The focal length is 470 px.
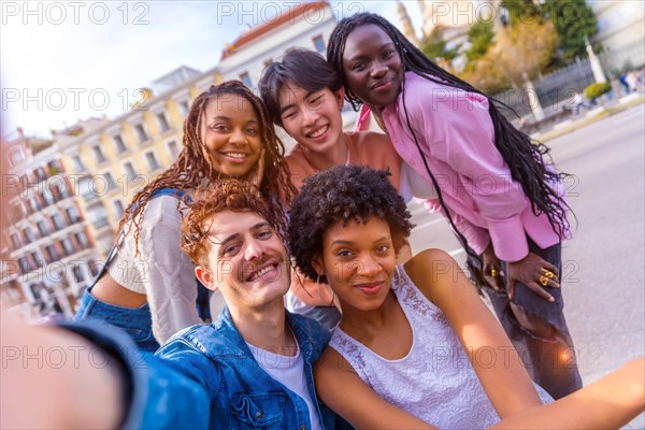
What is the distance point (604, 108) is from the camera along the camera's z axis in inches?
599

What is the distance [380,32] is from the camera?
2.12 m

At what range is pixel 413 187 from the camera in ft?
7.89

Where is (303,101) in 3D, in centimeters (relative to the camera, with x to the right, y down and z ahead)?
(-9, -53, 221)

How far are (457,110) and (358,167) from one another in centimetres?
47

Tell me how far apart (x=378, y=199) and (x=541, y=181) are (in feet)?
2.72

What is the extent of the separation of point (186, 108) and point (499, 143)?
98.6ft

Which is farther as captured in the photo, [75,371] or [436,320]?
[436,320]

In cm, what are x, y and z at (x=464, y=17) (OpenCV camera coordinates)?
(1156, -1602, 3806)

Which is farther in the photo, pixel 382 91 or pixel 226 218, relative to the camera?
pixel 382 91

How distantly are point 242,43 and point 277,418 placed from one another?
2739 cm

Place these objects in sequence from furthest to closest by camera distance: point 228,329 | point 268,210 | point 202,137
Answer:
point 202,137, point 268,210, point 228,329

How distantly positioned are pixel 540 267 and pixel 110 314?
6.19 ft

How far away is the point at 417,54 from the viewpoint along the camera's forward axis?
2244 mm

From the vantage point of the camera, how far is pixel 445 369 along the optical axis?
1.68 meters

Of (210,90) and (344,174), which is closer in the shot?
(344,174)

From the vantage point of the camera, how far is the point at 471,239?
223 centimetres

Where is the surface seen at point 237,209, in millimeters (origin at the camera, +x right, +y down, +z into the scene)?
(-309, -21, 1694)

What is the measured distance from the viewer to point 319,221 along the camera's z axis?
174 centimetres

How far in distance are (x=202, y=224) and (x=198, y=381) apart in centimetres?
63

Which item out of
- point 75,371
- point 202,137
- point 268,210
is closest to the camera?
point 75,371

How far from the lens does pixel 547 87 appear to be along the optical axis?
2297 cm

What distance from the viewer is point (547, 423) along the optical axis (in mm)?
1256
